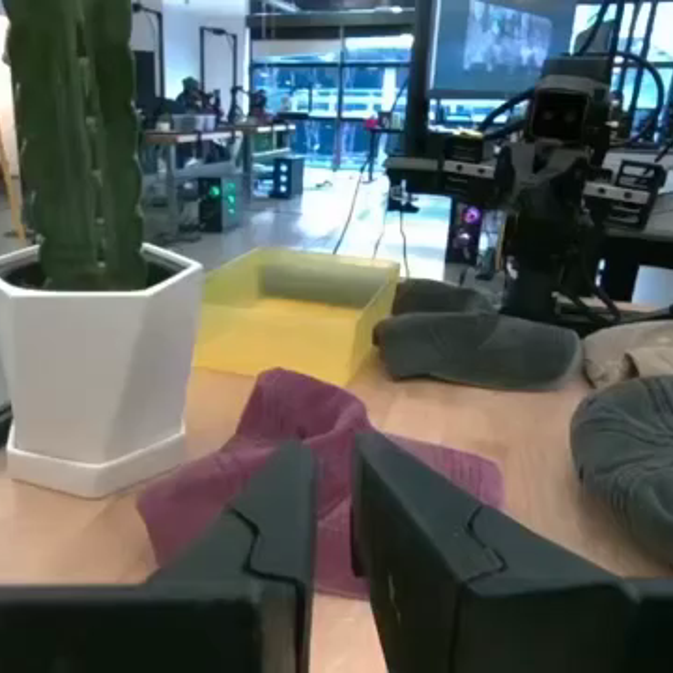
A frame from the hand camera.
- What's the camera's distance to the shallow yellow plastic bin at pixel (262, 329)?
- Approx. 54.8 cm
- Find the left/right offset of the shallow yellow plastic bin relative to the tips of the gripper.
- Left by 1.9 cm
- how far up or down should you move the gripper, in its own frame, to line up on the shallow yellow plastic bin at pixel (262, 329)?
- Down by 12.1 cm
